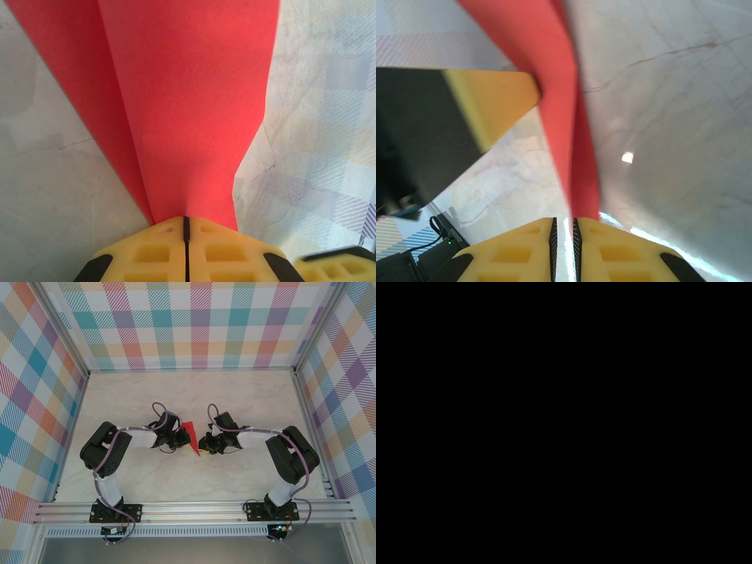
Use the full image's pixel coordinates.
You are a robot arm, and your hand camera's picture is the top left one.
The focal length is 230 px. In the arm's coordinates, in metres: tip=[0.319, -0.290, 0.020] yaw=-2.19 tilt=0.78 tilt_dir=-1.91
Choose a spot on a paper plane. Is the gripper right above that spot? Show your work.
Paper plane: at (188, 106)
Where the gripper would land: (181, 225)
Gap right in the picture ~ 0.002 m
Gap up in the picture ~ 0.049 m
Picture right, in the arm's axes = (cos(yaw), sin(yaw)) = (cos(-2.19), sin(-2.19)) = (-0.580, -0.814)
Picture up, in the arm's axes = (-sin(yaw), cos(yaw)) = (0.814, -0.580)
Move = gap right * picture right + gap up * picture up = 0.002 * (-0.580, -0.814) + 0.049 * (0.814, -0.580) = (0.039, -0.030) m
Goal = tip + move = (0.319, -0.290) + (0.039, -0.030) = (0.358, -0.320) m
Length of the move = sqrt(0.039**2 + (-0.030)**2) = 0.049 m
Lined up (within 0.02 m)? 0.049 >= 0.02, so no
